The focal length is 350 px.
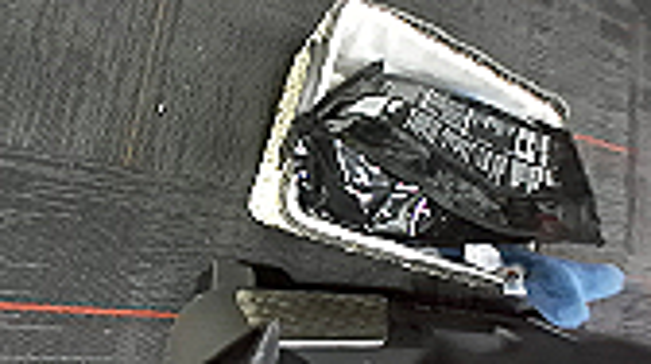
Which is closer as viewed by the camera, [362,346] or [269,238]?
[362,346]

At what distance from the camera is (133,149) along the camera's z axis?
18.62 inches

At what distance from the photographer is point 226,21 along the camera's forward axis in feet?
1.732

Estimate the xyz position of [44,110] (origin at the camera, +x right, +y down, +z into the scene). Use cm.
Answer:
(-35.3, -10.4, 44.1)

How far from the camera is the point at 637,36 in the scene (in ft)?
2.883

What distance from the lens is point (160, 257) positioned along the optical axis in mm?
476

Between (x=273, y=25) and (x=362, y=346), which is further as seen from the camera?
(x=273, y=25)

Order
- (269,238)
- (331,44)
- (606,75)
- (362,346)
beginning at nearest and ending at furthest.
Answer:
(362,346) < (331,44) < (269,238) < (606,75)

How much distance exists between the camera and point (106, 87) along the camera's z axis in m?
0.467

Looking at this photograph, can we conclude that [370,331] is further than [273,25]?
No

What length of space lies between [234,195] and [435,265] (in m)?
0.297

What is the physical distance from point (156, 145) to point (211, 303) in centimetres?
26.2

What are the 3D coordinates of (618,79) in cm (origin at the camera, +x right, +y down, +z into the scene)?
(72.9, -27.6, 84.5)

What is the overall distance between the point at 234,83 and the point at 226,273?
283 millimetres

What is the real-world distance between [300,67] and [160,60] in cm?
20.0

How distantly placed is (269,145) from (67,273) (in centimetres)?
30.7

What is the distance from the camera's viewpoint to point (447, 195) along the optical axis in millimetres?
303

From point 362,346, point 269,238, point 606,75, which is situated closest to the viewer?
point 362,346

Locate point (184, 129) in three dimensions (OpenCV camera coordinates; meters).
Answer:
(-0.196, -0.089, 0.497)

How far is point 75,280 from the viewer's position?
0.439m

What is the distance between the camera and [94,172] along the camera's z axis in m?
0.455

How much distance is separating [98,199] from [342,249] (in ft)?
1.177

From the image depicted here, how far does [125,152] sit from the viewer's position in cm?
47.0
